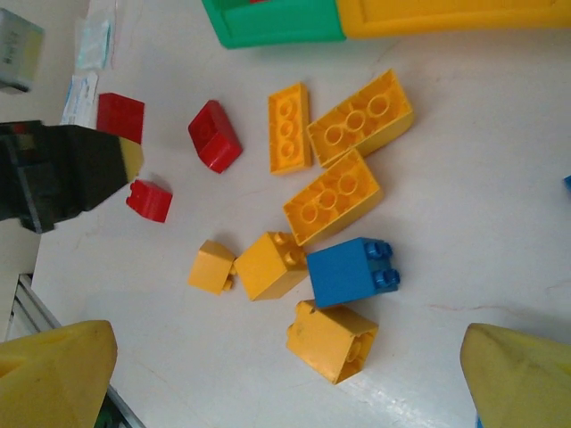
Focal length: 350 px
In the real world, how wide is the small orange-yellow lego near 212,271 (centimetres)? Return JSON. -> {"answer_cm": 3.3}
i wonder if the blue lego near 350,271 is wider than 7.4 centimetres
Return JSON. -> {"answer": false}
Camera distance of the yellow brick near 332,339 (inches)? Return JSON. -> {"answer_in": 7.6}
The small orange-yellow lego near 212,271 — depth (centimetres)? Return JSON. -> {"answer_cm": 27.8}
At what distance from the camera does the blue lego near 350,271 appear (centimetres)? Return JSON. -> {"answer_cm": 19.2}
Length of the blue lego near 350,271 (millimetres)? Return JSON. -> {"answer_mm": 46}
